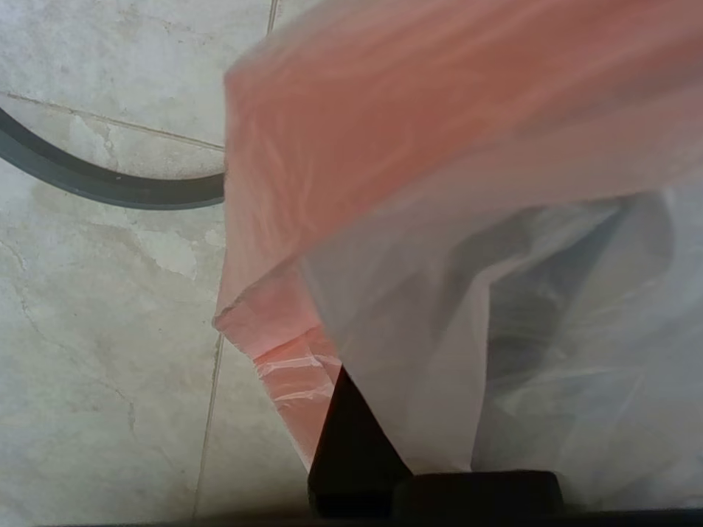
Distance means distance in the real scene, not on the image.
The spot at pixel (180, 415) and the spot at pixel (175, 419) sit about 0.3 inches from each other.
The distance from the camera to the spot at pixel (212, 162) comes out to 13.1 inches.
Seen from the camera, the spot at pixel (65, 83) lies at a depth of 12.2 inches.
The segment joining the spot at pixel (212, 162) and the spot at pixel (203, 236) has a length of 2.3 inches.
